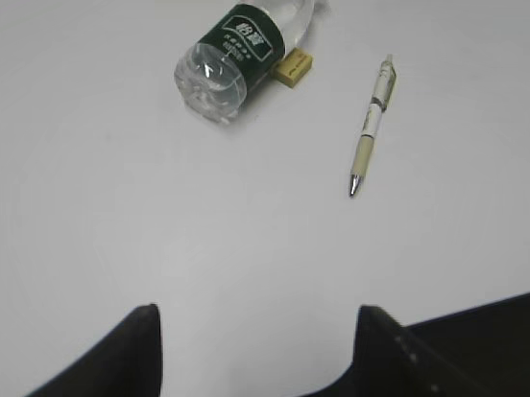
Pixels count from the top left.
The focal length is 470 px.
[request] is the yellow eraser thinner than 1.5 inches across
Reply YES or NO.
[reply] YES
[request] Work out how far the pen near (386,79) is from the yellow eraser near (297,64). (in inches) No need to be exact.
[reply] 3
